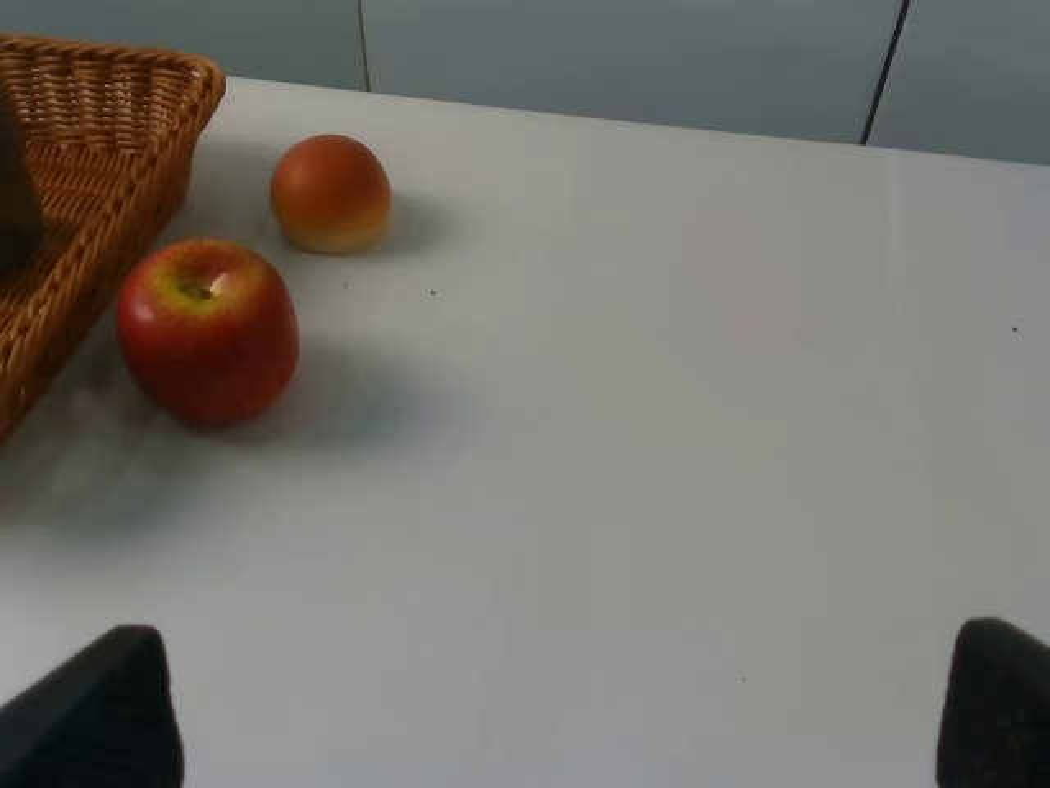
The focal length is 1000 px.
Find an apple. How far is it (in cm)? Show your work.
Location: (205, 312)
Edges: (208, 240), (208, 426)
Apparent size = 426 - 240 = 186 px
Real size ≈ 8.6 cm
Distance from the camera = focal length * real size / apparent size = 1000 * 8.6 / 186 = 46.2 cm
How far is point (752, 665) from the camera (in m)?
0.407
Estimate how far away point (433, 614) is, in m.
0.416
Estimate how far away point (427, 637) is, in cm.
40.9
